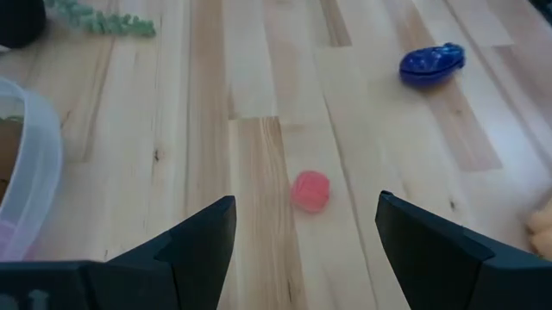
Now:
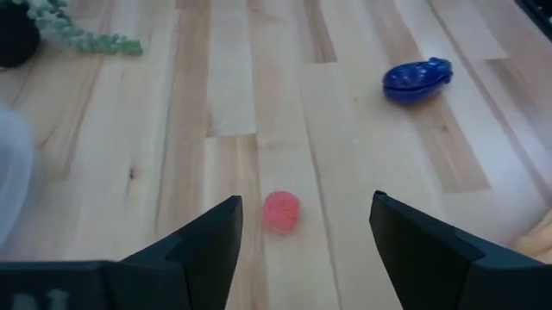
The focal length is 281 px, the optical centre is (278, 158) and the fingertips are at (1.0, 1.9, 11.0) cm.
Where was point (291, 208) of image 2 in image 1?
[322, 186]
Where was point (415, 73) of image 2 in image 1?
[431, 58]
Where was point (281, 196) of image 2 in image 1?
[310, 175]
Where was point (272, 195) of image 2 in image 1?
[301, 174]
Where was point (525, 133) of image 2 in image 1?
[533, 117]
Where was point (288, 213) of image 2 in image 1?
[319, 191]
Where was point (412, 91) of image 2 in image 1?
[428, 76]
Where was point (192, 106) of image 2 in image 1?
[212, 88]
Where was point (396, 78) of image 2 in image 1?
[413, 63]
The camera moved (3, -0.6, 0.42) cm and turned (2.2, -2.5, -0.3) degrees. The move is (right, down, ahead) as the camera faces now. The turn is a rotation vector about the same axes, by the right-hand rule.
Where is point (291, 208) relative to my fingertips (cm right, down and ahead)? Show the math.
Same point in image 1: (322, 186)
Lens distortion: small
With the camera's turn undone = (322, 186) rotated by (-2.2, 2.5, 0.3) degrees = (335, 197)
Disparity in x = 335 - 291 = 44 px
Pixels from centre = 335 - 278 = 57 px
Depth = (focal length · move right - pixels from centre · move ahead) / disparity = (281 · 3 - 57 · 0.42) / 44 = (843 - 23.94) / 44 = 819.06 / 44 = 18.6 cm
Right of the camera = (x - centre x) · depth / focal length = (291 - 278) · 18.6 / 281 = 0.9 cm
Down from the camera = (y - centre y) · depth / focal length = (208 - 158) · 18.6 / 281 = 3.3 cm
From the fingertips = (right, down, depth) - fingertips = (0.9, 3.3, 18.6) - (1.0, 1.9, 11.0) = (-0.1, 1.4, 7.6) cm
Between the fingers? no
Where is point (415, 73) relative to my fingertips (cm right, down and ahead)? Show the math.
Same point in image 1: (431, 58)
Lens distortion: small
With the camera's turn undone = (431, 58) rotated by (-2.2, 2.5, 0.3) degrees = (446, 69)
Disparity in x = 446 - 415 = 31 px
Pixels from centre = 446 - 278 = 168 px
Depth = (focal length · move right - pixels from centre · move ahead) / disparity = (281 · 3 - 168 · 0.42) / 31 = (843 - 70.56) / 31 = 772.44 / 31 = 24.9 cm
Right of the camera = (x - centre x) · depth / focal length = (415 - 278) · 24.9 / 281 = 12.1 cm
Down from the camera = (y - centre y) · depth / focal length = (73 - 158) · 24.9 / 281 = -7.5 cm
From the fingertips = (right, down, depth) - fingertips = (12.1, -7.5, 24.9) - (1.0, 1.9, 11.0) = (11.1, -9.4, 13.9) cm
Between the fingers? no
